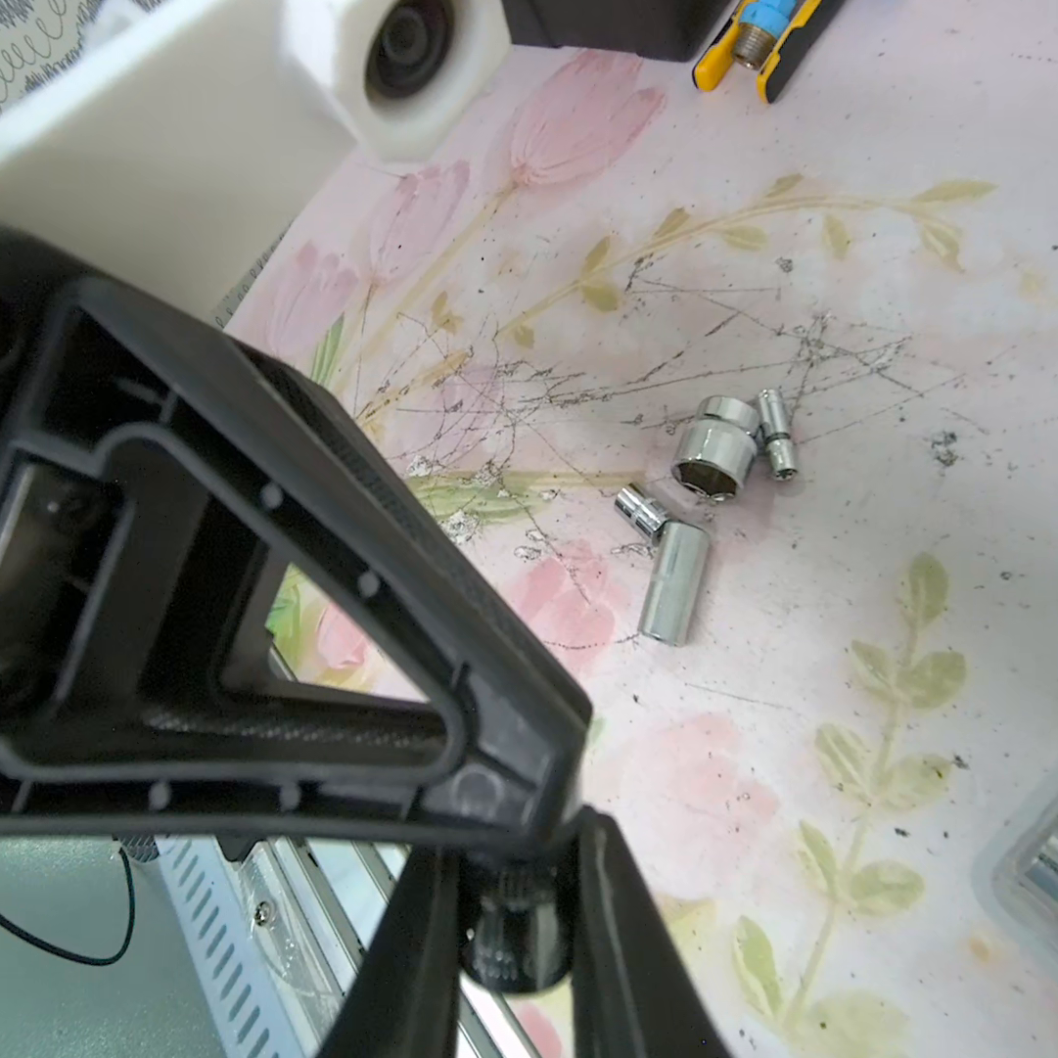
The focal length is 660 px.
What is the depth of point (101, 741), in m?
0.084
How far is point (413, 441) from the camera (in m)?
0.407
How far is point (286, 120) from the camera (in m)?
0.106
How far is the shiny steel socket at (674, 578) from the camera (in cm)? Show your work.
Actual size: about 4.7 cm
Edges: (661, 641), (687, 524)
Size in pixels = sqrt((687 - 661)^2 + (641 - 524)^2) = 120 px
Depth = focal length * actual size / size in pixels = 660 * 4.7 / 120 = 25.9 cm
